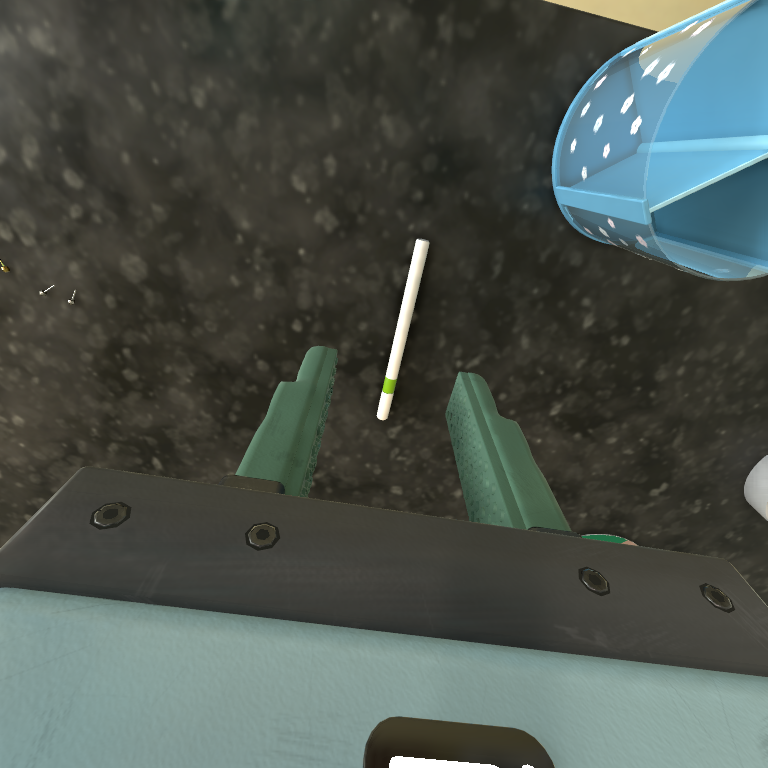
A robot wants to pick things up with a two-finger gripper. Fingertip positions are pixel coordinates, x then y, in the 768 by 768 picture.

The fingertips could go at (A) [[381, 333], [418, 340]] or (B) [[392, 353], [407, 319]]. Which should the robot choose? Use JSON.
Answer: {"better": "A", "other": "too_narrow"}

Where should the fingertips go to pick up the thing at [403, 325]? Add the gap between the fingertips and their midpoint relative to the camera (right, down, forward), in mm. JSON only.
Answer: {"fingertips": [[379, 332], [420, 340]], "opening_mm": 31, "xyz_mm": [12, -34, 290]}

